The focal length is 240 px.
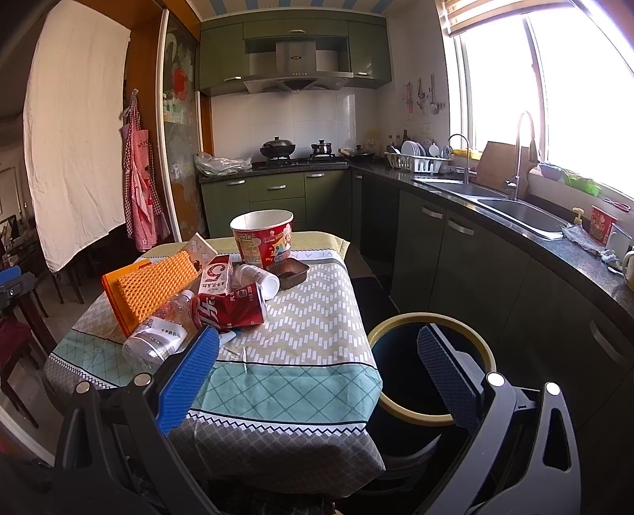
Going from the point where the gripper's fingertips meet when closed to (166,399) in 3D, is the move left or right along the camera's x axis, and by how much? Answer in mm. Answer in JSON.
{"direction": "left", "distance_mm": 51}

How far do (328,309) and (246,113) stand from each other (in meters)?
2.383

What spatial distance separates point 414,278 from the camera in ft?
3.635

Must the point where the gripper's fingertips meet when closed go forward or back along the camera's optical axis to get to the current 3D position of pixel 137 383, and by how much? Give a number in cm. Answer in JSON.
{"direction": "back", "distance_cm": 6.9}

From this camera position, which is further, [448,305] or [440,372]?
[448,305]

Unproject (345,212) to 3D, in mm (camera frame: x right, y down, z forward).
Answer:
(263, -432, 2111)

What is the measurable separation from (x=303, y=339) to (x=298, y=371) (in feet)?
0.192

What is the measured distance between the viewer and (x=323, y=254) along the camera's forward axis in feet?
1.873

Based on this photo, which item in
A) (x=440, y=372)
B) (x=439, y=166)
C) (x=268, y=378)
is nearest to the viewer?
(x=440, y=372)

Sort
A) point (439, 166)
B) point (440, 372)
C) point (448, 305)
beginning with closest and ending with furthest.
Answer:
point (440, 372) < point (448, 305) < point (439, 166)

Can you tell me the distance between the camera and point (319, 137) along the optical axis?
7.441 feet

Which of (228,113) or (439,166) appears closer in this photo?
(439,166)

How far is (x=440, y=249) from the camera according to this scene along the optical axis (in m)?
0.862

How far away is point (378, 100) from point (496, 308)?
2.407m

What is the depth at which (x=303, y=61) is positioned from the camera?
164.2 cm

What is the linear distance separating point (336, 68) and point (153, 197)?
81.95 inches

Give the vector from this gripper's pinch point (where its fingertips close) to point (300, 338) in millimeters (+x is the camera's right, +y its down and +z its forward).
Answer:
(-23, 74, 207)

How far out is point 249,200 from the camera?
1.956 m

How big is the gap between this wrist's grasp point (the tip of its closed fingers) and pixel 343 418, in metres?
0.160

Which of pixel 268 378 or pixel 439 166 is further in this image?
pixel 439 166

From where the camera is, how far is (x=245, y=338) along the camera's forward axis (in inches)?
13.23

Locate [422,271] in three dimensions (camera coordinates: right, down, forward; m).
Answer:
(0.480, 0.044, 1.026)

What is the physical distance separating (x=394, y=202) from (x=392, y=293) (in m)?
0.541

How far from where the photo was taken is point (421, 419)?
0.782 ft

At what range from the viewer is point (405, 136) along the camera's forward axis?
1772 mm

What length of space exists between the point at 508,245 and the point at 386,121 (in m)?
2.119

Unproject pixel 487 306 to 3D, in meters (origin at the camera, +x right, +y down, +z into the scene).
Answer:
(0.530, 0.137, 0.607)
